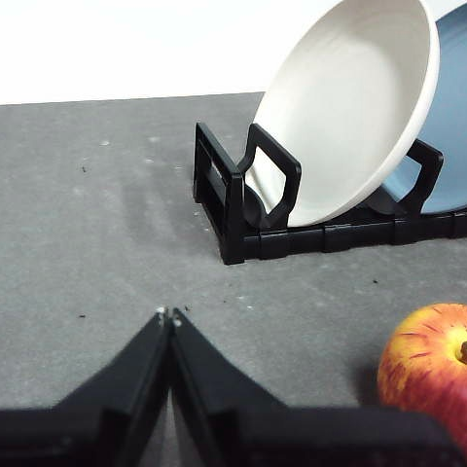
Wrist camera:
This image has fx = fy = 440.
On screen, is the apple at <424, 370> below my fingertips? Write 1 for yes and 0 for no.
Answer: 1.
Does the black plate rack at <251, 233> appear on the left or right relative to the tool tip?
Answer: Confirmed: right.
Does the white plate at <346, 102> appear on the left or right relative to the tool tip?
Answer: Confirmed: right.
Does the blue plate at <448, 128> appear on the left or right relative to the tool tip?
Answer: Confirmed: right.
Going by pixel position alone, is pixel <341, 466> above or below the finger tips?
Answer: Pixel <341, 466> appears below the finger tips in the image.
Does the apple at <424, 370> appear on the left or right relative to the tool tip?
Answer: Confirmed: right.
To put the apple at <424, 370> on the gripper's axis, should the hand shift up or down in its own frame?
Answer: Move down.
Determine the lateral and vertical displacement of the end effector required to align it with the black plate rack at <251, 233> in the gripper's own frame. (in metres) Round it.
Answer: Go 0.07 m right and 0.05 m down.
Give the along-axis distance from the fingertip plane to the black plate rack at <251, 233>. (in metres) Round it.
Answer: The black plate rack at <251, 233>: 0.23 m.
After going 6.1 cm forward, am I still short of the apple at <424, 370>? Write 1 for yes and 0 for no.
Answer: 0
